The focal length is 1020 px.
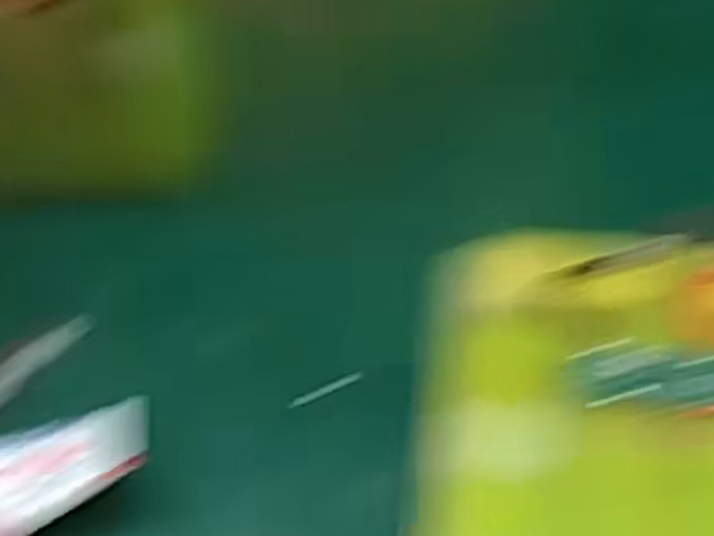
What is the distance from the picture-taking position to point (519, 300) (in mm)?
311

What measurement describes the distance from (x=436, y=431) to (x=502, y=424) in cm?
1.9

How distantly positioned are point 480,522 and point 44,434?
191 mm

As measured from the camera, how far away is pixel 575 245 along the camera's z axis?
0.322m

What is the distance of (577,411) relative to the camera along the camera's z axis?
0.285 meters

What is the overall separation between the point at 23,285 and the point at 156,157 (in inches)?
3.43

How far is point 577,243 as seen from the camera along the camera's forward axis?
1.060 ft

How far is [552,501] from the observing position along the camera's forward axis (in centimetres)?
26.7

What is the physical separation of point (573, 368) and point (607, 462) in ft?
0.108

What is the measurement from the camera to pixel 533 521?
265 mm

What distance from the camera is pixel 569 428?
28.1cm

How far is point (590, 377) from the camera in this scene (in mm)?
291

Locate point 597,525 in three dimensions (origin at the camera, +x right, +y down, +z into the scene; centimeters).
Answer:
(6.5, 6.9, 26.2)

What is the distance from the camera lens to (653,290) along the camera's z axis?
1.017ft

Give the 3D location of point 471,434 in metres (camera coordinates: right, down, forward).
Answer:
(0.033, 0.047, 0.283)

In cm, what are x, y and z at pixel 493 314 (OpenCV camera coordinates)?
(4.3, 1.5, 30.9)
